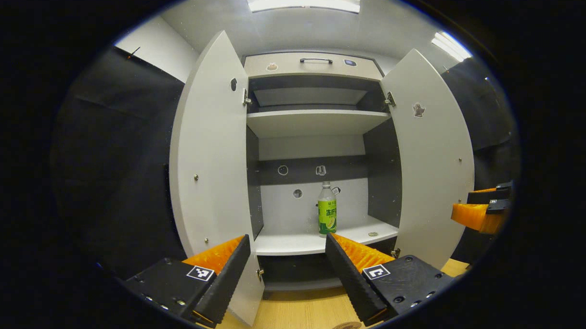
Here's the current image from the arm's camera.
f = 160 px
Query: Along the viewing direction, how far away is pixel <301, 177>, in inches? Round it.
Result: approximately 27 inches
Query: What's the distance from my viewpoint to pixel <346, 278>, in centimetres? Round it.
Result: approximately 8 centimetres
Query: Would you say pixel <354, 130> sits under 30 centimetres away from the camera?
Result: no
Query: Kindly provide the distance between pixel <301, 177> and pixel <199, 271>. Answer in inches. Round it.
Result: approximately 25 inches
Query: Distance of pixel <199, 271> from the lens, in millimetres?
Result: approximately 63 millimetres
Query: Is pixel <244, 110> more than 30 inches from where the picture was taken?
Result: no
